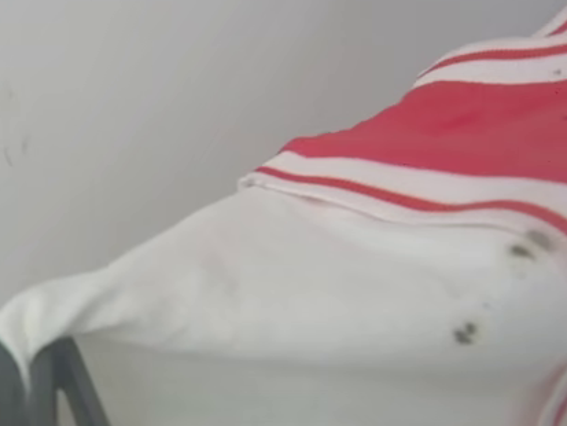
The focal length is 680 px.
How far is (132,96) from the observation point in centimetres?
40.0

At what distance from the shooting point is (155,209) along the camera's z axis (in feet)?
1.415

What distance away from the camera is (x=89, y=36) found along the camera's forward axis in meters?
0.375

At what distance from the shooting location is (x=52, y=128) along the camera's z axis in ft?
1.234

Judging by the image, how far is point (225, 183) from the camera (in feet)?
1.496

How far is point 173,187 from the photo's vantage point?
435 mm

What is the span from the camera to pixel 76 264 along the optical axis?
0.409 meters

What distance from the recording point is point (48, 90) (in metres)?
0.368
